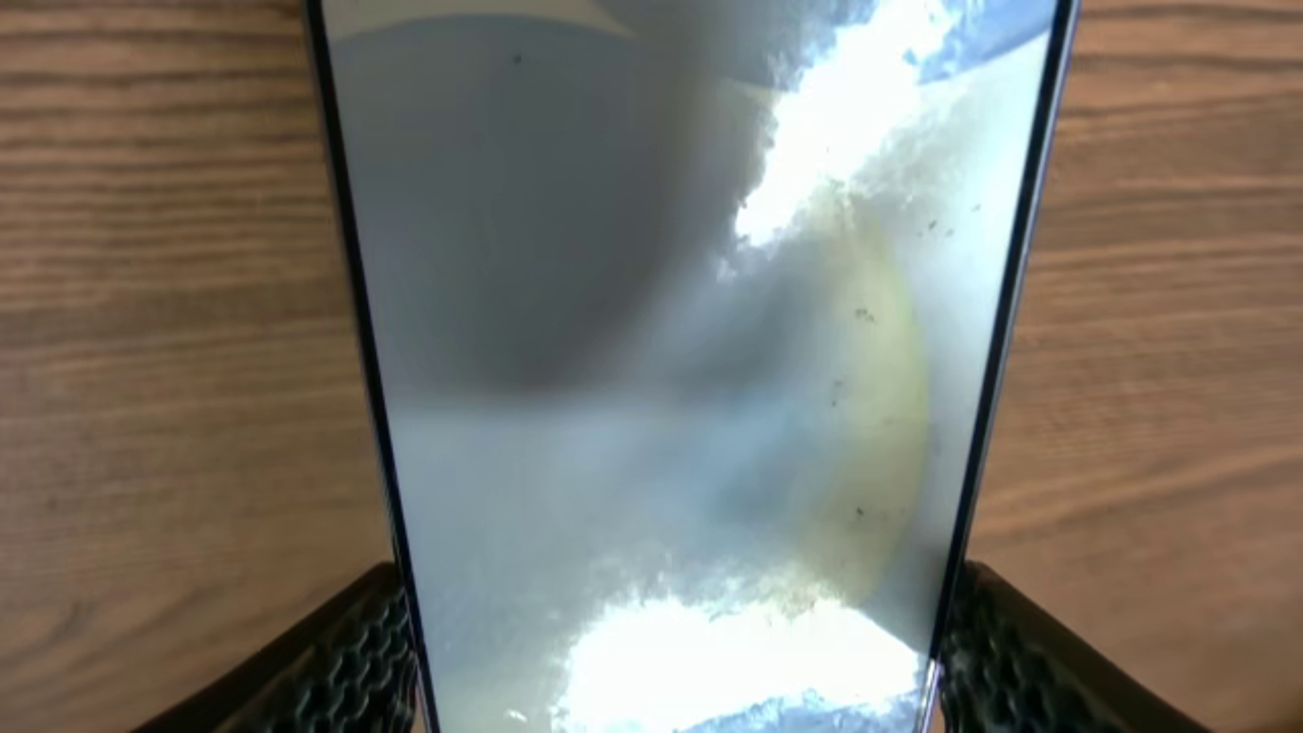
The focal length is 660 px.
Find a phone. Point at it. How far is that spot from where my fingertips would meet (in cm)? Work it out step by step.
Where the fingertips would meet: pixel (646, 602), depth: about 9.5 cm
Phone: pixel (685, 196), depth: about 7.9 cm
Forward = object depth - fingertip depth = 7.9 - 9.5 = -1.6 cm
Right of the fingertips: about 0.5 cm
Down from the fingertips: about -5.4 cm
Total distance = sqrt(forward^2 + right^2 + down^2) = sqrt((-1.6)^2 + 0.5^2 + (-5.4)^2) = 5.7 cm
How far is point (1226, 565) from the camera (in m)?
0.24
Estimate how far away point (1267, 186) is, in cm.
16.1
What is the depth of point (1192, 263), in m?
0.17
